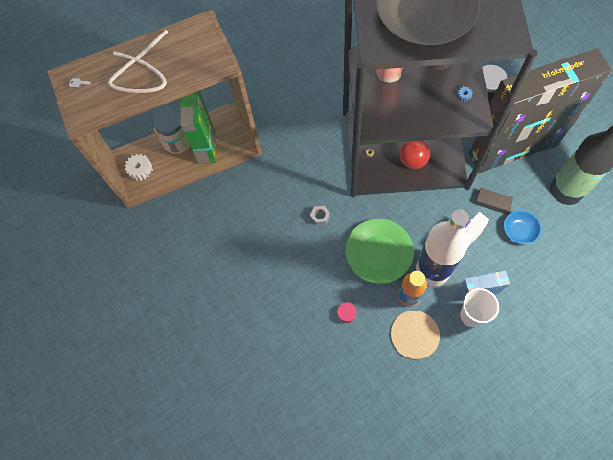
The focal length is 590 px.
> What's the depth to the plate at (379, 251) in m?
1.30 m
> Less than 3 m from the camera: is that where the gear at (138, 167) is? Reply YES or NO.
YES
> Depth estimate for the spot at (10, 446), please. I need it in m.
1.20 m
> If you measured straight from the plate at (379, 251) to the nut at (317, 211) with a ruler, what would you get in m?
0.17 m
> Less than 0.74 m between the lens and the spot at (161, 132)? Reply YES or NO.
NO
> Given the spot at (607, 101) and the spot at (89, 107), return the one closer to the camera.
The spot at (89, 107)
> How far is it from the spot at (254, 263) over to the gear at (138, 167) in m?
0.37 m
